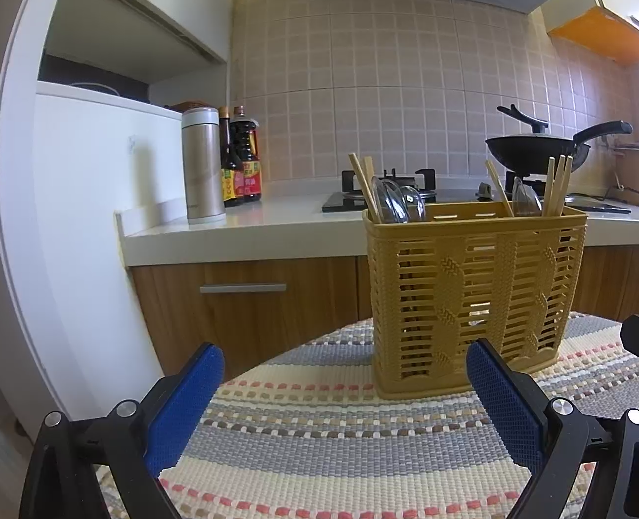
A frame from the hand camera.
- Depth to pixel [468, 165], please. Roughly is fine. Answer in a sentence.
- The depth is 90 cm.
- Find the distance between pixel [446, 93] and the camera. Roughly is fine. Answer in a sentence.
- I'd say 84 cm.
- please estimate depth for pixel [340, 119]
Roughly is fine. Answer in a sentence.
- The camera is 91 cm from pixel [340, 119].
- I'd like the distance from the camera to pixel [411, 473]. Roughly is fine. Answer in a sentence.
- The depth is 15 cm.
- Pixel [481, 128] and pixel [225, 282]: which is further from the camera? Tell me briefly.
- Pixel [481, 128], I'd say.
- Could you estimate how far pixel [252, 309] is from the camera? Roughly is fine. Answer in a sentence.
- It's roughly 46 cm from the lens.
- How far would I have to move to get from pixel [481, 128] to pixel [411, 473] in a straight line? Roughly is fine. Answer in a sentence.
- The distance is about 104 cm.
